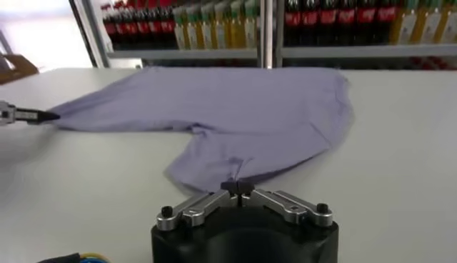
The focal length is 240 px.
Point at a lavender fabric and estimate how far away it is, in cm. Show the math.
Position in the image: (265, 118)
Endpoints: (60, 128), (345, 129)
Size in the image = √((345 − 60)² + (129 − 128)²) = 285 px
Physical size ≈ 50.0 cm
Depth = focal length × physical size / size in the image = 240 × 50.0 / 285 = 42.1 cm
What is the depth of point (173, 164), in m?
0.32
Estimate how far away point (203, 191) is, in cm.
27.3
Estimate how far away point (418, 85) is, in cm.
46.5
